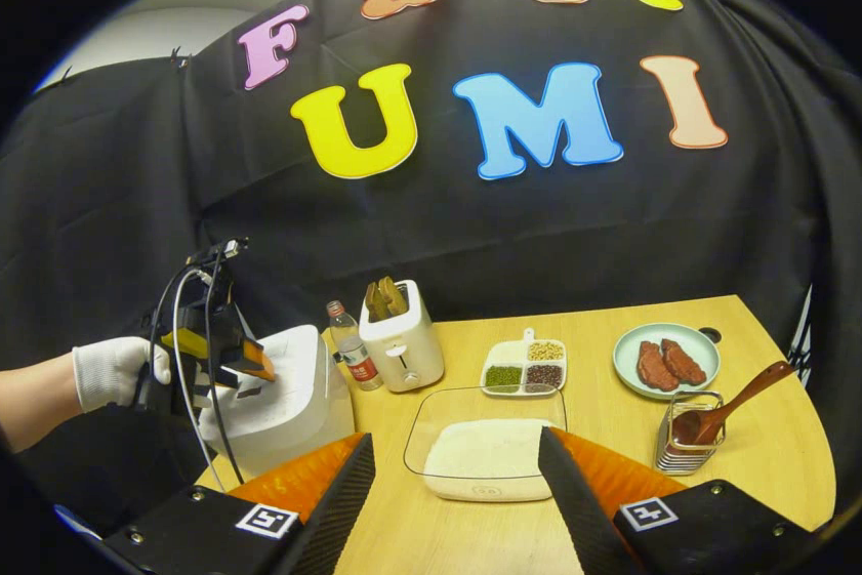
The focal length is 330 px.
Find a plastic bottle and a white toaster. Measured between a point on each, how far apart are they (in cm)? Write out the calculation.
Plastic bottle: at (353, 346), depth ≈ 58.7 cm
White toaster: at (401, 342), depth ≈ 54.4 cm
Offset across the image ≈ 10.0 cm
Depth offset = 58.7 - 54.4 = 4.3 cm
Total distance = √(offset across the image² + depth offset²) = √(10.0² + 4.3²) = 10.9 cm
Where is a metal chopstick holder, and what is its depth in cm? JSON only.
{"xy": [682, 453], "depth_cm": 27.3}
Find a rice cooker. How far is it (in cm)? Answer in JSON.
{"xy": [286, 401], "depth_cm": 41.3}
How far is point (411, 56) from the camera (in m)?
0.564
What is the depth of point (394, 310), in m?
0.584
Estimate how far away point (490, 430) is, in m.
0.476
